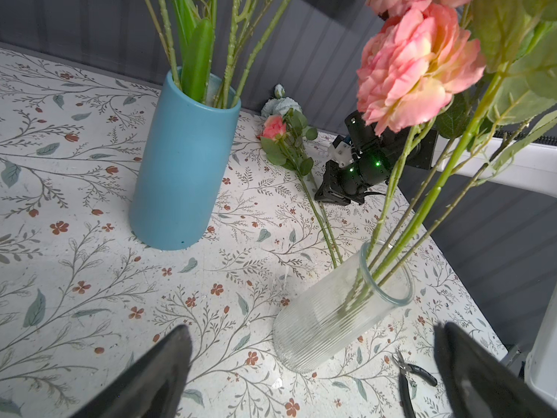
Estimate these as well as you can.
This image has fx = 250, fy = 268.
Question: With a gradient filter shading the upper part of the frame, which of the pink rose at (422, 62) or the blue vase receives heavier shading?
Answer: the pink rose

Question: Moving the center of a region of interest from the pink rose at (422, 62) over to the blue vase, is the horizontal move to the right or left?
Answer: left

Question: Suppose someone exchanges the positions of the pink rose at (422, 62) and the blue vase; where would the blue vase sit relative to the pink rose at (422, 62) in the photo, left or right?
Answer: right

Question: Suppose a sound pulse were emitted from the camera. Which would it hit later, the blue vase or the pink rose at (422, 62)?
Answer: the blue vase

